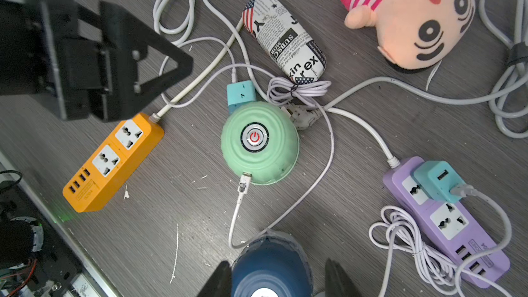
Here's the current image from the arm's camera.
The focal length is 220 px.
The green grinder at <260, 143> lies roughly 13.3 cm from the fingertips.
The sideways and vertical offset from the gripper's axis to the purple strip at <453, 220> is 20.9 cm right and 10.4 cm down.
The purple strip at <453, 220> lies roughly 27.1 cm from the fingertips.
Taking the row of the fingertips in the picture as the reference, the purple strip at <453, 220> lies above it.
